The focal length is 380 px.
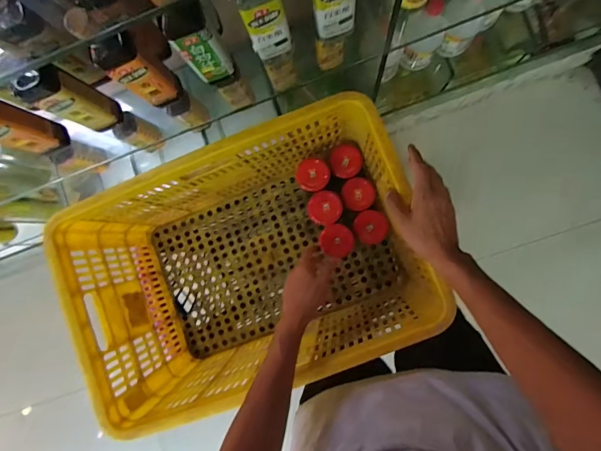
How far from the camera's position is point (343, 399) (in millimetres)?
550

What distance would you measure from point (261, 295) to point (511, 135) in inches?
45.44

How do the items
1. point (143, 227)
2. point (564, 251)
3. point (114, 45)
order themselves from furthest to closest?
point (564, 251)
point (143, 227)
point (114, 45)

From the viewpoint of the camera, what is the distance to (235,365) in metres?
0.741

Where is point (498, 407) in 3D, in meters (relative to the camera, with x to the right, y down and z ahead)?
(0.251, 0.231, 0.505)

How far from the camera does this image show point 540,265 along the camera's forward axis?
1.459 meters

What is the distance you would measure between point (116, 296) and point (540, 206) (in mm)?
1444

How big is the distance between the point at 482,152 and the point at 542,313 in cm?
63.7

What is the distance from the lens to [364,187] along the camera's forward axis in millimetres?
758

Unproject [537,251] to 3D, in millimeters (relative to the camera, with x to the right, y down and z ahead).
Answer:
(881, 93, 1463)

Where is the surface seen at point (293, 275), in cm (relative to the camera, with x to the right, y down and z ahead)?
(-1.5, 8.2, 65.0)

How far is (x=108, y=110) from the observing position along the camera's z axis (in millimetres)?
654

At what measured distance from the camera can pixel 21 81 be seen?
514 mm

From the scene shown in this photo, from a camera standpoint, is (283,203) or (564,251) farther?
(564,251)

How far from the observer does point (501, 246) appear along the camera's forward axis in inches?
60.46

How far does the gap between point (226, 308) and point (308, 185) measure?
0.366 meters

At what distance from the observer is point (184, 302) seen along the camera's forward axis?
1.054 metres

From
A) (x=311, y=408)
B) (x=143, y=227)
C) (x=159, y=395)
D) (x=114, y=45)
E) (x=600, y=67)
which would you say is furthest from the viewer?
(x=600, y=67)

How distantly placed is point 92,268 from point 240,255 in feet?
1.045

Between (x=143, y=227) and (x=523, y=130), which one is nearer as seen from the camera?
(x=143, y=227)

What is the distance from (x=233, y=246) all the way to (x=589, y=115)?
1.273 metres

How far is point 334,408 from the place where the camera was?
541mm

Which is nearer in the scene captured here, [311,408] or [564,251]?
[311,408]
